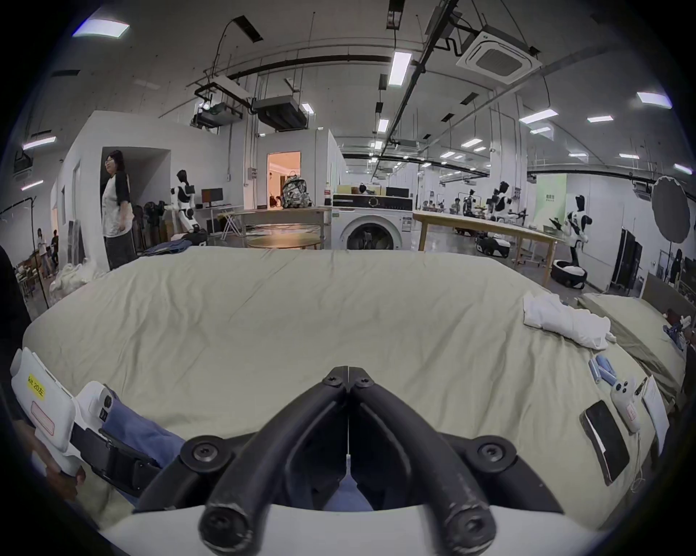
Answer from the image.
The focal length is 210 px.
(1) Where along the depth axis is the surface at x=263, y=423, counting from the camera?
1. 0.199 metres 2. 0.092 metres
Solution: 1.
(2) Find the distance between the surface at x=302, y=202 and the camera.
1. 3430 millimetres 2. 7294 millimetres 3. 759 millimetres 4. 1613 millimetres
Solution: 4.
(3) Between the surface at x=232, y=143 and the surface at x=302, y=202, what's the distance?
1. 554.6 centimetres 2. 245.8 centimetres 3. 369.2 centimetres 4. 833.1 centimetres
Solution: 1.
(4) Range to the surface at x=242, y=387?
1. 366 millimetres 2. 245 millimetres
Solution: 2.
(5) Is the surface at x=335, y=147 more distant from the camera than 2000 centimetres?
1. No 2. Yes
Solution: 1.
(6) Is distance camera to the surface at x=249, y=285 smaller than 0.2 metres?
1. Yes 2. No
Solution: 2.
